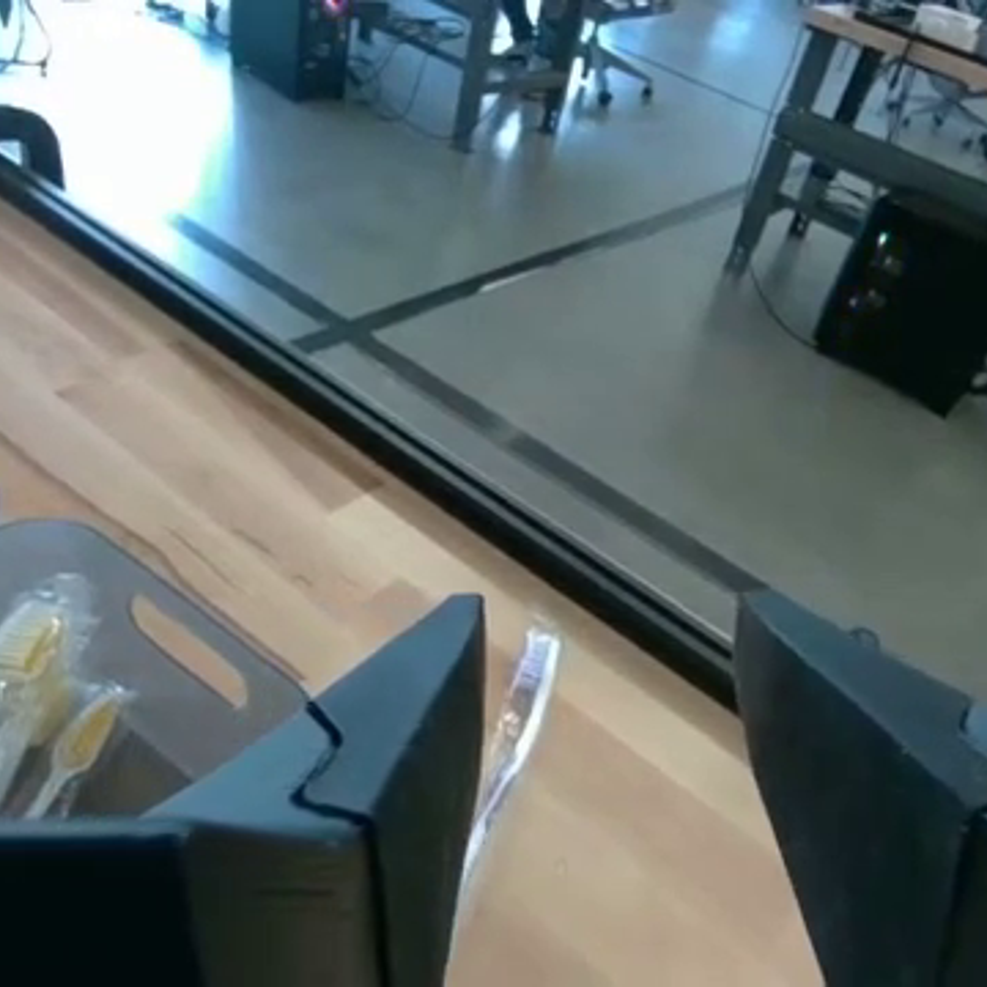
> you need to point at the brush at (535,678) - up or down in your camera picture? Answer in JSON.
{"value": "down"}
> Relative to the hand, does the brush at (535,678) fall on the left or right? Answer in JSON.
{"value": "left"}
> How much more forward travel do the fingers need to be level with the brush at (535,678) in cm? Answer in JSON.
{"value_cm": 24.2}
